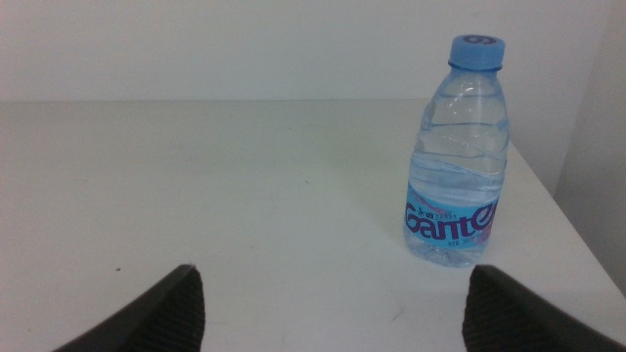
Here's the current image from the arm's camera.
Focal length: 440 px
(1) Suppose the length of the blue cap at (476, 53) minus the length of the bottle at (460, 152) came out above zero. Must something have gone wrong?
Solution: yes
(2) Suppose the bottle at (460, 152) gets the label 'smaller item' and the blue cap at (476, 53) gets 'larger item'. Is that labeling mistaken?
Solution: yes
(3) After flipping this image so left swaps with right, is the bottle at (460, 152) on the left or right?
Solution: left
